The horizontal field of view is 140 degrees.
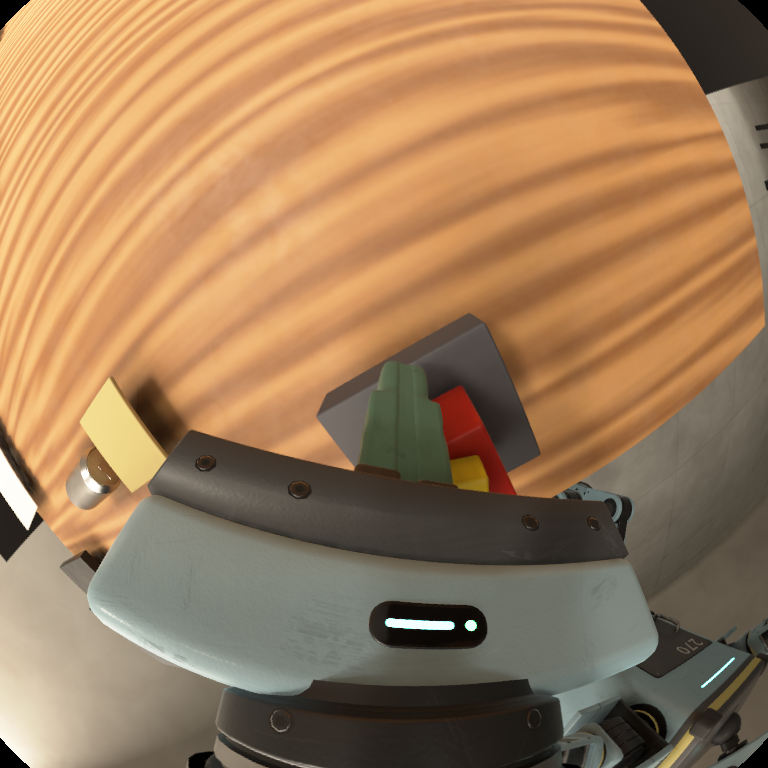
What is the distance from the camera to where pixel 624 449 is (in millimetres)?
296

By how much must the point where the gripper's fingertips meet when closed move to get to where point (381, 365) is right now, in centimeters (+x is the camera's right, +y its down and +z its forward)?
(-1.0, -1.1, 6.0)

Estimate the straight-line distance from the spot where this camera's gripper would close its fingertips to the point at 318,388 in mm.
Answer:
139

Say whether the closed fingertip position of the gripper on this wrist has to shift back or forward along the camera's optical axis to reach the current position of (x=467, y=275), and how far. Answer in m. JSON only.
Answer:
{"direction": "forward", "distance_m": 0.084}

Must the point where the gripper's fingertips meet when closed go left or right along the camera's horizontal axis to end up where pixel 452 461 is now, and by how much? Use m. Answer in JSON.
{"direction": "right", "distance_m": 0.024}

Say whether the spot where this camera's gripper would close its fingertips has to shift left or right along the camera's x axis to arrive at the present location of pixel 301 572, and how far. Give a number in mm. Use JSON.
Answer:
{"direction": "left", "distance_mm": 21}

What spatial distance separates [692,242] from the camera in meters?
0.20

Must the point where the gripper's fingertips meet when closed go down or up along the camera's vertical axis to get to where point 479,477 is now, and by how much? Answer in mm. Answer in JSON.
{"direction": "down", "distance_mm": 41}

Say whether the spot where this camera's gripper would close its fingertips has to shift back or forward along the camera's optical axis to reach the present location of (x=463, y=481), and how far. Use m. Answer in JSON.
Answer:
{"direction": "back", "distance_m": 0.027}

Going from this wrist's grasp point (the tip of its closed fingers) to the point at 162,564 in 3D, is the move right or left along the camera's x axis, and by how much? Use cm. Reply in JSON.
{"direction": "left", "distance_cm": 4.3}

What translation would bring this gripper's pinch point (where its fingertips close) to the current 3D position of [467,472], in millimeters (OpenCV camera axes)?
(28, 40, -22)

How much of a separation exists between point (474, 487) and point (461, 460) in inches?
0.67

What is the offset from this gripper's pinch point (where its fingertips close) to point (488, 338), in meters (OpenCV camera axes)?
(0.053, -0.025, 0.024)

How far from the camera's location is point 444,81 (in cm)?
17.2

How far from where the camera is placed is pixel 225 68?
0.16 meters

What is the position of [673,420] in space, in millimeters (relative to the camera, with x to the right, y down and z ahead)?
(1463, 184, 1107)

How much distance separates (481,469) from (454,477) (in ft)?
0.04

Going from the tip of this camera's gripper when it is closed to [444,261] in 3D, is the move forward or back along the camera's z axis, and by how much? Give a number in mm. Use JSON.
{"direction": "forward", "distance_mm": 80}

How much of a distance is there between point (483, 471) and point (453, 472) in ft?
0.04

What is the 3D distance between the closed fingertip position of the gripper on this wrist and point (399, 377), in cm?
2.0
